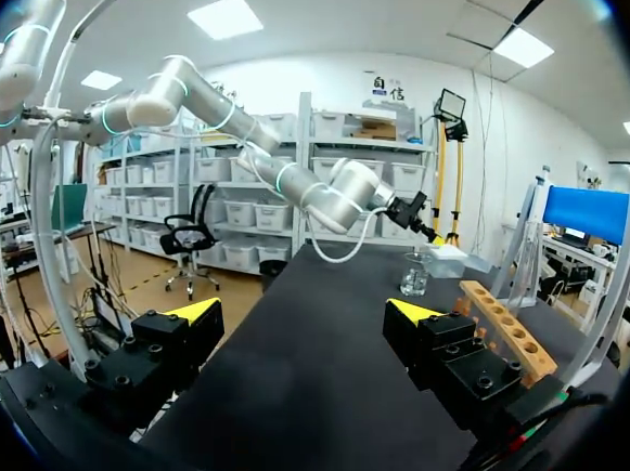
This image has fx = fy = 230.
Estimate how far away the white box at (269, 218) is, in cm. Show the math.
Actual size ≈ 29.9 cm
Edge pixels: (256, 218), (290, 218)
Size in pixels = 290 - 256 = 34 px
Distance = focal length × actual size / size in pixels = 230 × 29.9 / 34 = 202.3 cm
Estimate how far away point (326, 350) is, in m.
0.284
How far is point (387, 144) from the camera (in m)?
1.742
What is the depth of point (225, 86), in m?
2.464
